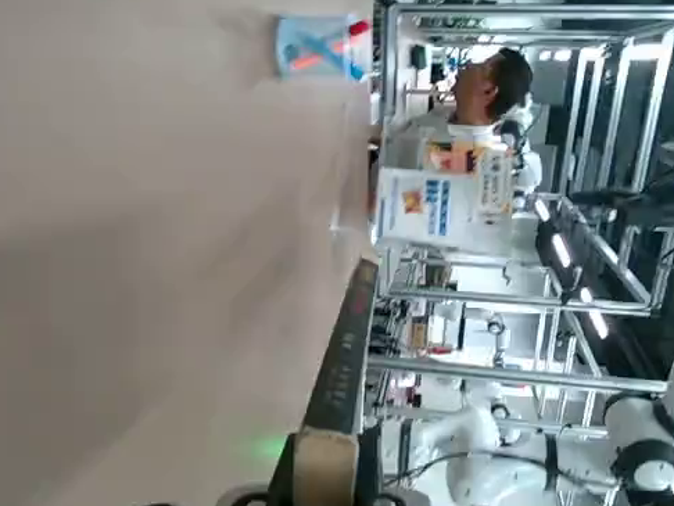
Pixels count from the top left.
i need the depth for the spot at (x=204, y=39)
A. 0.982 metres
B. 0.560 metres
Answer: B. 0.560 metres
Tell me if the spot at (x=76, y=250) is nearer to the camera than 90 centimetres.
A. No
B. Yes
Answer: B. Yes
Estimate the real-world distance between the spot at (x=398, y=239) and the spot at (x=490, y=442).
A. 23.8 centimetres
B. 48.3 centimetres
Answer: B. 48.3 centimetres
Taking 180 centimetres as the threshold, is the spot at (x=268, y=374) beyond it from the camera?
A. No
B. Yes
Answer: A. No
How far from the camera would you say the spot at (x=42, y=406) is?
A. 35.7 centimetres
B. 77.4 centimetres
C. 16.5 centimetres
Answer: A. 35.7 centimetres
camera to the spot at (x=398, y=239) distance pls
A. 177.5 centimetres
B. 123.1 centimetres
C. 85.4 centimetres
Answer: B. 123.1 centimetres
